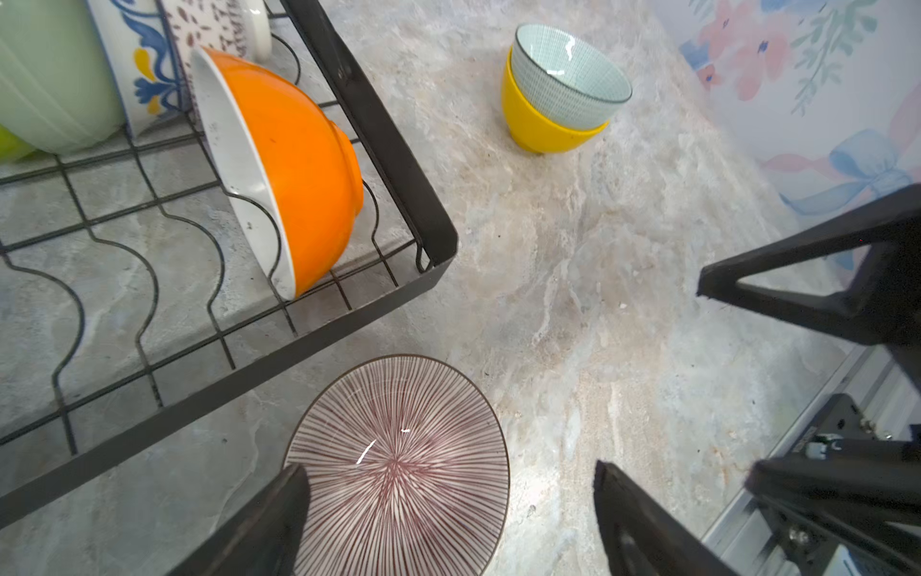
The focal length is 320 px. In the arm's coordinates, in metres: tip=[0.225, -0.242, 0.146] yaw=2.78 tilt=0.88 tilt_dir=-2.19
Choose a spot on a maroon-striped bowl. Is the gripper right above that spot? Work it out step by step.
Maroon-striped bowl: at (398, 464)
Where the gripper would land: (400, 452)
Error right in the picture ≈ -0.001 m
Error up in the picture ≈ -0.006 m
Picture right, in the arm's axes = (cos(yaw), sin(yaw)) = (cos(2.78), sin(2.78)) = (-0.935, 0.354)
Picture up, in the arm's axes = (-sin(yaw), cos(yaw)) = (-0.354, -0.935)
Move = error right * picture right + error up * picture up = -0.001 * (-0.935, 0.354) + (-0.006) * (-0.354, -0.935) = (0.003, 0.005) m
Goal = tip + move = (0.225, -0.242) + (0.003, 0.005) = (0.228, -0.237) m
Length of the move = sqrt(0.003^2 + 0.005^2) = 0.006 m
Lined up (within 0.02 m)? 0.006 < 0.02, so yes
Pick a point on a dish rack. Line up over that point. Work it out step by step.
Dish rack: at (392, 150)
Where the gripper would land: (400, 452)
Error right in the picture ≈ -0.021 m
Error up in the picture ≈ 0.177 m
Picture right, in the arm's axes = (cos(yaw), sin(yaw)) = (cos(2.78), sin(2.78)) = (-0.935, 0.354)
Picture up, in the arm's axes = (-sin(yaw), cos(yaw)) = (-0.354, -0.935)
Move = error right * picture right + error up * picture up = -0.021 * (-0.935, 0.354) + 0.177 * (-0.354, -0.935) = (-0.043, -0.173) m
Goal = tip + move = (0.225, -0.242) + (-0.043, -0.173) = (0.182, -0.415) m
Length of the move = sqrt((-0.043)^2 + (-0.173)^2) = 0.178 m
Already lined up (within 0.02 m)? 0.178 >= 0.02, so no
